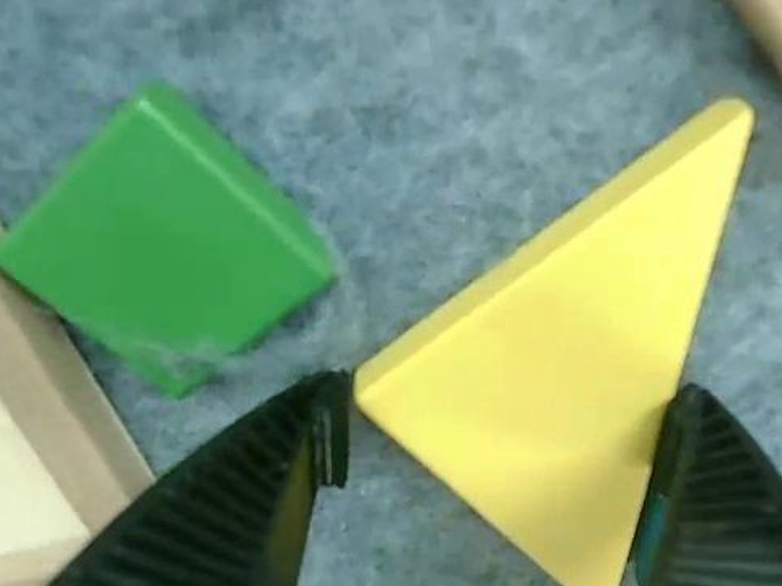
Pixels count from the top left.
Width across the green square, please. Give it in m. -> 0.034
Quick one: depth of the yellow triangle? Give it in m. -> 0.109
